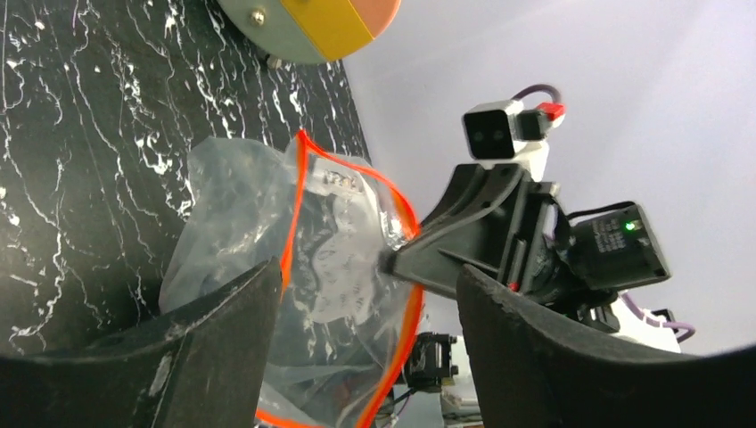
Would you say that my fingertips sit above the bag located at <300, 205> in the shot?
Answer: no
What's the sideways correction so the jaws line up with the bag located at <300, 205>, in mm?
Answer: left by 36
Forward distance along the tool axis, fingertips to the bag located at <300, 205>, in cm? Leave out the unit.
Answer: 5.6
